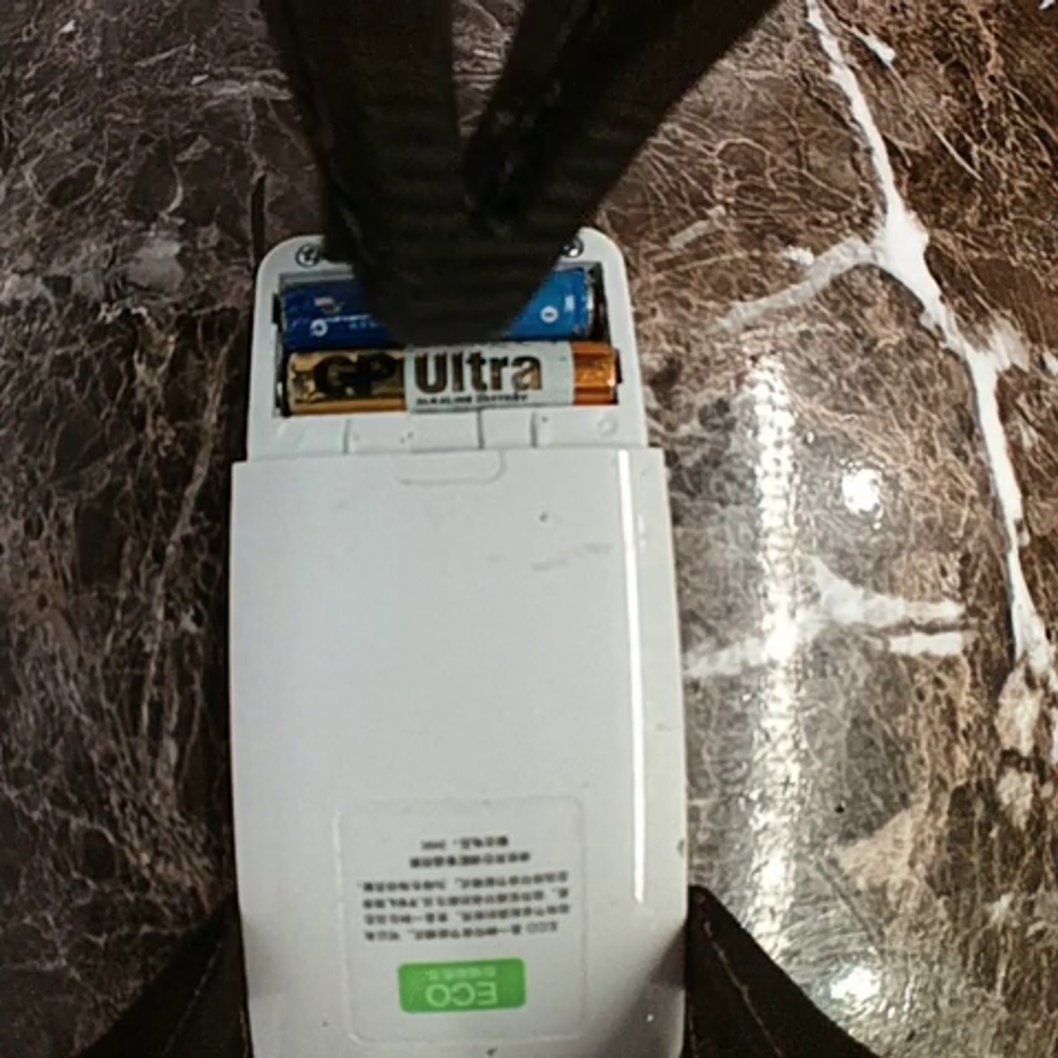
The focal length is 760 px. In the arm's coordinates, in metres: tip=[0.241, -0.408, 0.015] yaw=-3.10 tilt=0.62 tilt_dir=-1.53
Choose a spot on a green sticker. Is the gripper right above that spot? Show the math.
Green sticker: pixel (461, 986)
Going straight down, the gripper lands at: (469, 932)
Error right in the image ~ -0.001 m
Error up in the image ~ -0.002 m
Image right, in the arm's axes = (cos(yaw), sin(yaw)) = (cos(-3.10), sin(-3.10)) = (-0.999, -0.042)
Image up, in the arm's axes = (-sin(yaw), cos(yaw)) = (0.042, -0.999)
Move = error right * image right + error up * image up = -0.001 * (-0.999, -0.042) + (-0.002) * (0.042, -0.999) = (0.001, 0.002) m
New position = tip + move = (0.241, -0.408) + (0.001, 0.002) = (0.242, -0.406) m
Distance to move = sqrt(0.001**2 + 0.002**2) = 0.002 m
Lined up (within 0.02 m)? 0.002 < 0.02, so yes
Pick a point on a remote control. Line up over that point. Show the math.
Remote control: pixel (461, 706)
Going straight down, the gripper lands at: (469, 932)
Error right in the image ~ -0.001 m
Error up in the image ~ 0.032 m
Image right, in the arm's axes = (cos(yaw), sin(yaw)) = (cos(-3.10), sin(-3.10)) = (-0.999, -0.042)
Image up, in the arm's axes = (-sin(yaw), cos(yaw)) = (0.042, -0.999)
Move = error right * image right + error up * image up = -0.001 * (-0.999, -0.042) + 0.032 * (0.042, -0.999) = (0.002, -0.032) m
New position = tip + move = (0.241, -0.408) + (0.002, -0.032) = (0.243, -0.440) m
Distance to move = sqrt(0.002**2 + (-0.032)**2) = 0.032 m
Lined up before the move (within 0.02 m)? 0.032 >= 0.02, so no
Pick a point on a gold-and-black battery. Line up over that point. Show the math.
Gold-and-black battery: pixel (448, 375)
Going straight down, the gripper lands at: (469, 932)
Error right in the image ~ -0.002 m
Error up in the image ~ 0.073 m
Image right, in the arm's axes = (cos(yaw), sin(yaw)) = (cos(-3.10), sin(-3.10)) = (-0.999, -0.042)
Image up, in the arm's axes = (-sin(yaw), cos(yaw)) = (0.042, -0.999)
Move = error right * image right + error up * image up = -0.002 * (-0.999, -0.042) + 0.073 * (0.042, -0.999) = (0.005, -0.073) m
New position = tip + move = (0.241, -0.408) + (0.005, -0.073) = (0.246, -0.481) m
Distance to move = sqrt(0.005**2 + (-0.073)**2) = 0.073 m
Lined up before the move (within 0.02 m)? 0.073 >= 0.02, so no
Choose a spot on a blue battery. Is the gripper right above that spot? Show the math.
Blue battery: pixel (569, 298)
Going straight down, the gripper lands at: (469, 932)
Error right in the image ~ 0.015 m
Error up in the image ~ 0.084 m
Image right, in the arm's axes = (cos(yaw), sin(yaw)) = (cos(-3.10), sin(-3.10)) = (-0.999, -0.042)
Image up, in the arm's axes = (-sin(yaw), cos(yaw)) = (0.042, -0.999)
Move = error right * image right + error up * image up = 0.015 * (-0.999, -0.042) + 0.084 * (0.042, -0.999) = (-0.011, -0.085) m
New position = tip + move = (0.241, -0.408) + (-0.011, -0.085) = (0.230, -0.493) m
Distance to move = sqrt((-0.011)**2 + (-0.085)**2) = 0.086 m
Lined up (within 0.02 m)? 0.086 >= 0.02, so no
